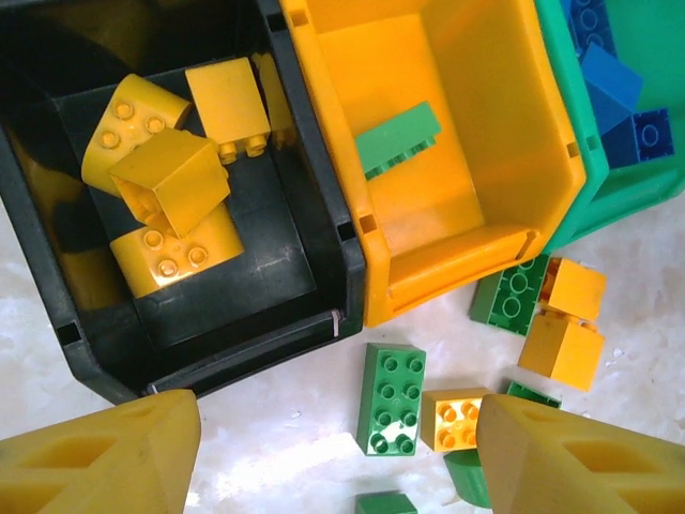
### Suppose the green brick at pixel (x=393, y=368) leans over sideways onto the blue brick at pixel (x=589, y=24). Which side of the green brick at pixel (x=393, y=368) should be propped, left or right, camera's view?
right

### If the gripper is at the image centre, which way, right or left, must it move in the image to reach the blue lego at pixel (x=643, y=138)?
right

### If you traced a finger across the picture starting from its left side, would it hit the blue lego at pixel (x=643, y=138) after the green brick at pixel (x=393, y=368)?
yes

